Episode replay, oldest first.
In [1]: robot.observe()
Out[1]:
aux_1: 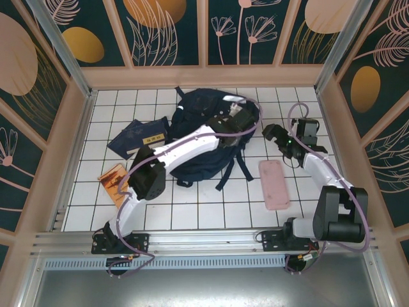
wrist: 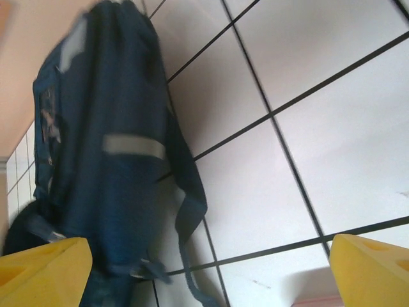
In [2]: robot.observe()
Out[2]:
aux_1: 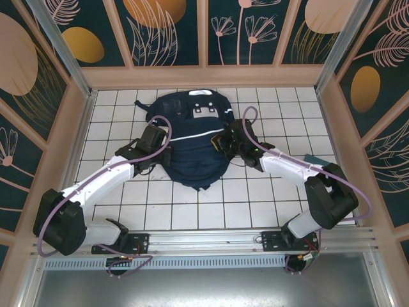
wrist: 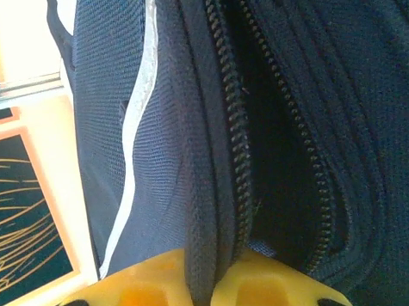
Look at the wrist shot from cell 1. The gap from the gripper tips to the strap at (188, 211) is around 16.5 cm.
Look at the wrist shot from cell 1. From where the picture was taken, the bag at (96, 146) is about 18.4 cm away.
